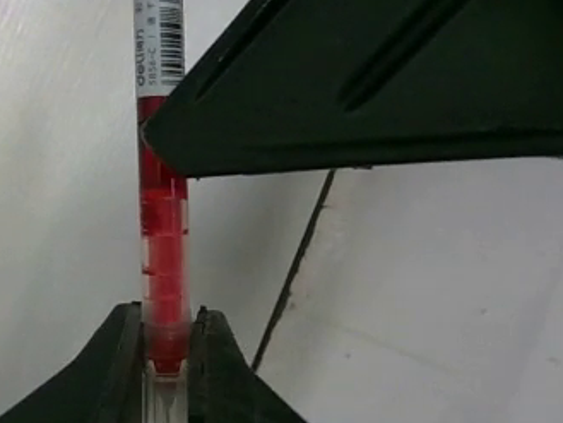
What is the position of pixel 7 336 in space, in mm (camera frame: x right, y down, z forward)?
(-147, 67, 342)

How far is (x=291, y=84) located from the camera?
4.66 inches

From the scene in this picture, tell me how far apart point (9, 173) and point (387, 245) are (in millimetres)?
244

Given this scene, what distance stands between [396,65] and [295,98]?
17mm

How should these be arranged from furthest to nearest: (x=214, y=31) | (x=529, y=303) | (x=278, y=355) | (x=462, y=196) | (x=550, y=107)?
(x=529, y=303)
(x=462, y=196)
(x=278, y=355)
(x=214, y=31)
(x=550, y=107)

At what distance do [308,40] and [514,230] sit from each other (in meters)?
0.420

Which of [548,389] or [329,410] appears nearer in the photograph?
[329,410]

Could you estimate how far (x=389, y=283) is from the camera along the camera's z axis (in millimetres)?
455

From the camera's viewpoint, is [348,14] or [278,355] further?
[278,355]

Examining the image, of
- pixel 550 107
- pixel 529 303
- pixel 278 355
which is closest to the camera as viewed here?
pixel 550 107

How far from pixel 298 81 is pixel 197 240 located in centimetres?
28.0

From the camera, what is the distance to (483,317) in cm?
49.5

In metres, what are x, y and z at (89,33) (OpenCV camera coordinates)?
(-0.103, -0.096, 0.355)

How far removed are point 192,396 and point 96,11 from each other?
30.9cm

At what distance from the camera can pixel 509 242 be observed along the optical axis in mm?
502

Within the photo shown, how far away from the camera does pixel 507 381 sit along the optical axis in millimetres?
509

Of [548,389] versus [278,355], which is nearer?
[278,355]

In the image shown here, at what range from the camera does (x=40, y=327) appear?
1.147 feet

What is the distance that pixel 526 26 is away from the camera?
111 mm

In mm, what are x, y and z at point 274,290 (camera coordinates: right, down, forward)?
(-5, 49, 417)

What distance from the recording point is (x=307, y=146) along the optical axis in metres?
0.119

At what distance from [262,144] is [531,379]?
0.463 metres

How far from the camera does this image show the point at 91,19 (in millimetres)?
355
